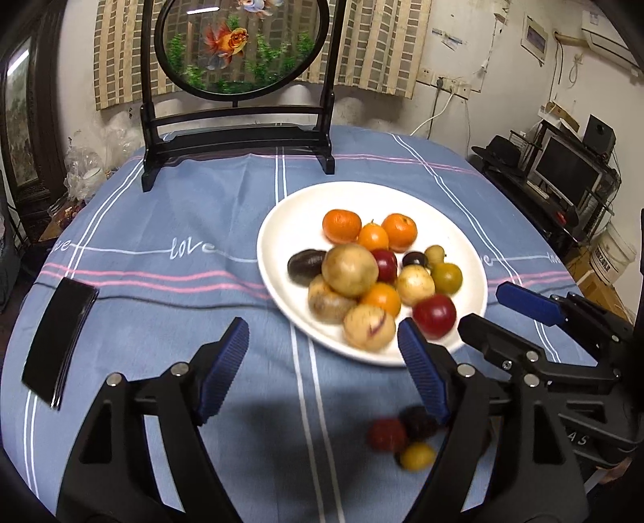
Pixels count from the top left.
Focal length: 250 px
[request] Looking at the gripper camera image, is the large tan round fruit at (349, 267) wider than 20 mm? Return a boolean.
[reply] true
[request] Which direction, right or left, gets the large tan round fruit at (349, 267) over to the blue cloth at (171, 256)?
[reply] left
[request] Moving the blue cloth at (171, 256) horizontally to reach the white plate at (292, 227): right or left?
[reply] right
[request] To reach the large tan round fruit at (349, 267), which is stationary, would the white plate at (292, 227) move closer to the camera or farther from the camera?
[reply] closer
